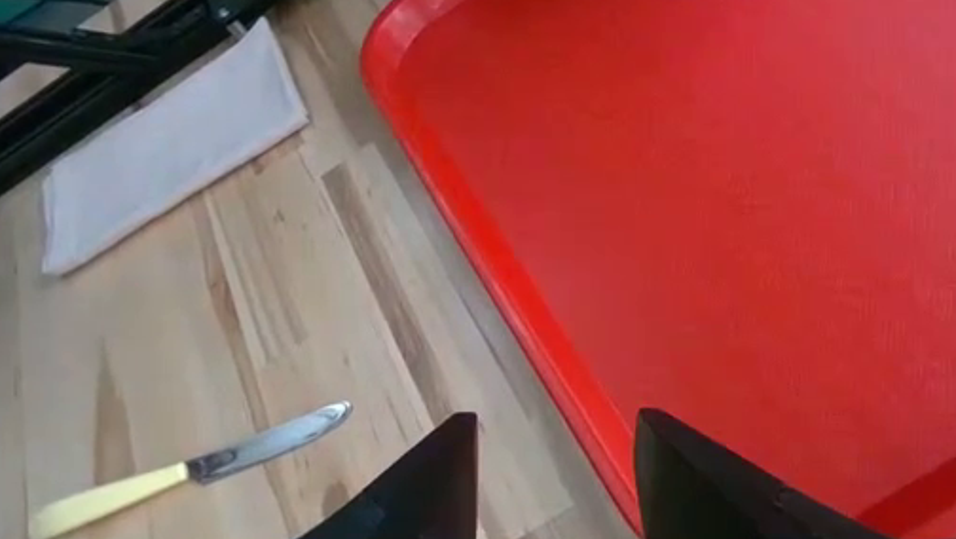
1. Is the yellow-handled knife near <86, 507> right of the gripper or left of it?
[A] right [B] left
[B]
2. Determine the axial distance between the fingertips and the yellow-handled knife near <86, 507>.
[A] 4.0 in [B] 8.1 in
[B]
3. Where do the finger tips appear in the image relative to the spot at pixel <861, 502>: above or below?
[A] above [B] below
[A]
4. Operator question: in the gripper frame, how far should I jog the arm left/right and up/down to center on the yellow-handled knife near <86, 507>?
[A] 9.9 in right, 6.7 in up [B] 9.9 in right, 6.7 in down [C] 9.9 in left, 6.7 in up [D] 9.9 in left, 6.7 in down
[D]
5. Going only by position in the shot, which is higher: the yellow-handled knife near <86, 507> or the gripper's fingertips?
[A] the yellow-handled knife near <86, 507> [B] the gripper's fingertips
[B]
